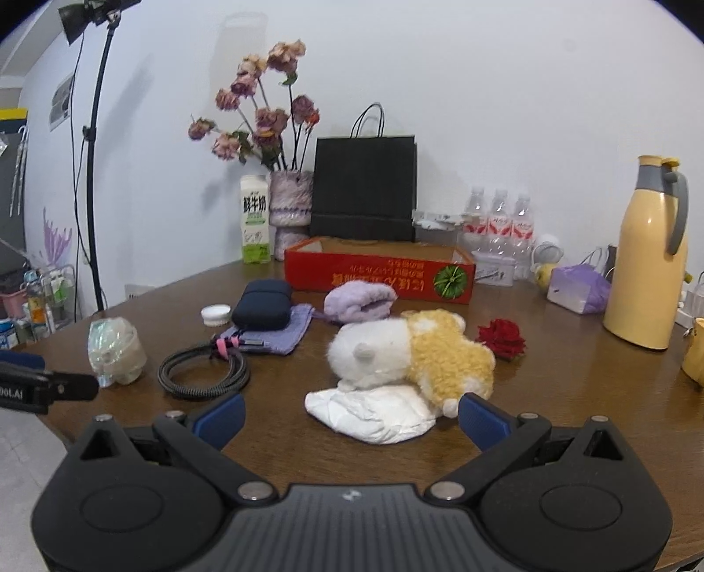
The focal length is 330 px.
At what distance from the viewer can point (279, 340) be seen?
0.36 metres

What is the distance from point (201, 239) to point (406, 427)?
1045 mm

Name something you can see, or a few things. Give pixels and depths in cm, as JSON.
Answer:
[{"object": "white crumpled cloth", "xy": [374, 412], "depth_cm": 22.4}]

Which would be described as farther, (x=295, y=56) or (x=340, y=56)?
(x=340, y=56)

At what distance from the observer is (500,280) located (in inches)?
26.77

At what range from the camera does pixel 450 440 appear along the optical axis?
21.8 cm

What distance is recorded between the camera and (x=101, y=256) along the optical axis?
122.6 centimetres

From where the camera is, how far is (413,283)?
20.94 inches

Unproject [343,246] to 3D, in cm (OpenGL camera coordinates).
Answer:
(-2.2, 16.4, -75.3)

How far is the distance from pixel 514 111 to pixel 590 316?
55.2 cm

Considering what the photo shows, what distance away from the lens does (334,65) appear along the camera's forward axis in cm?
73.1

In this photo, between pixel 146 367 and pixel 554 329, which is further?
pixel 554 329

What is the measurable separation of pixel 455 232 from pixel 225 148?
57.7 cm

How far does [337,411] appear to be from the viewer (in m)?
0.23

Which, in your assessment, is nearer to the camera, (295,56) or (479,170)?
(295,56)

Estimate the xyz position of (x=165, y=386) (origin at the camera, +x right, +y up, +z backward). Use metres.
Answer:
(-0.163, -0.061, -0.246)

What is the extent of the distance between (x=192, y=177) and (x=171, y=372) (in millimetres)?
945

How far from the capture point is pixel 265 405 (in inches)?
10.00
